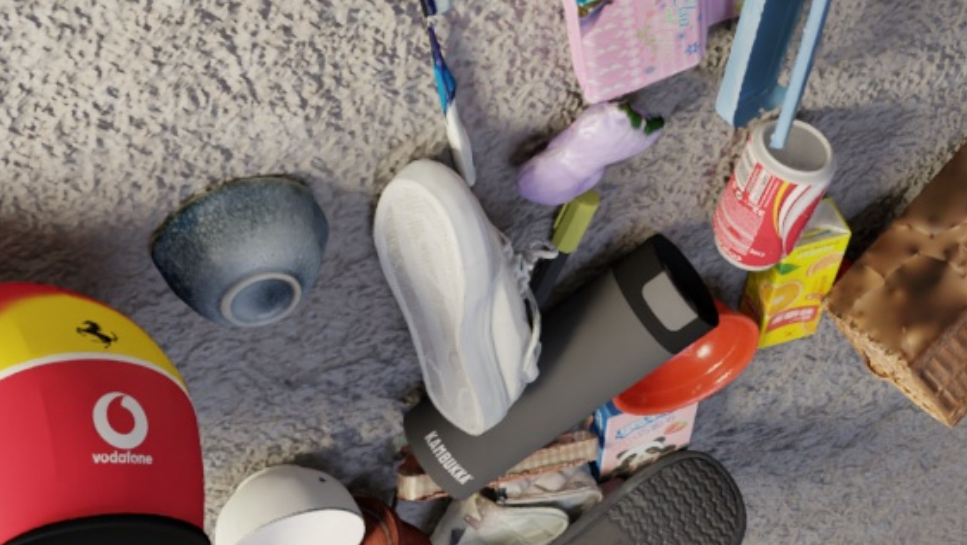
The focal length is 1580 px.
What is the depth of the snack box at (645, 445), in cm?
138.7
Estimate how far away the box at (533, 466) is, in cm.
130.1
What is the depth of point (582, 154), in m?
1.00
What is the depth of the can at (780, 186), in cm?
112.5
